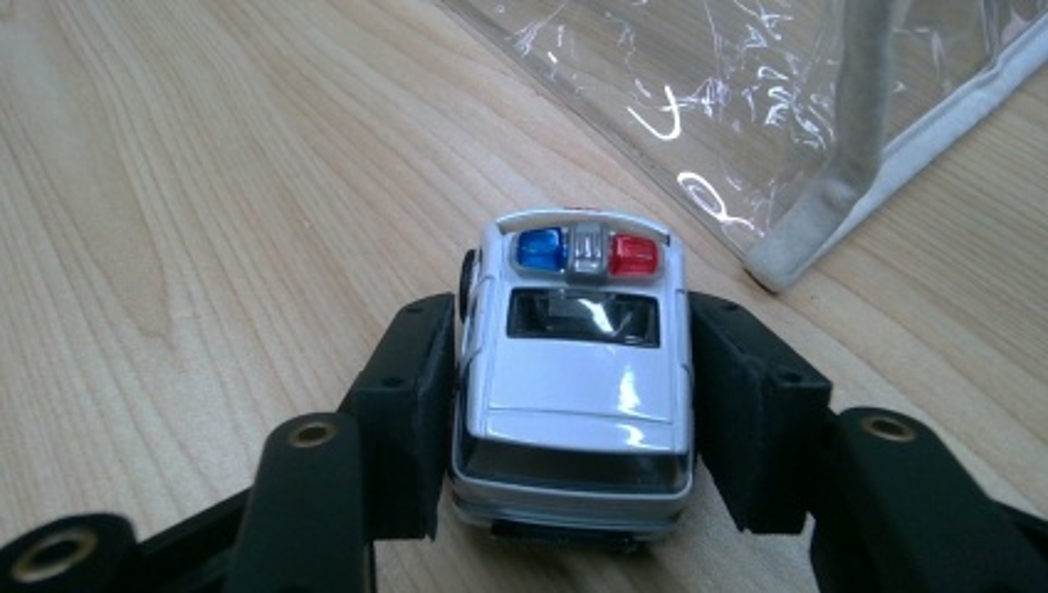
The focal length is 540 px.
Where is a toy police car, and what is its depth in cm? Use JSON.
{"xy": [572, 455], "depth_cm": 7.2}
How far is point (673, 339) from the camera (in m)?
0.077
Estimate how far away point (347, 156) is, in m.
0.142
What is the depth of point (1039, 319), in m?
0.118
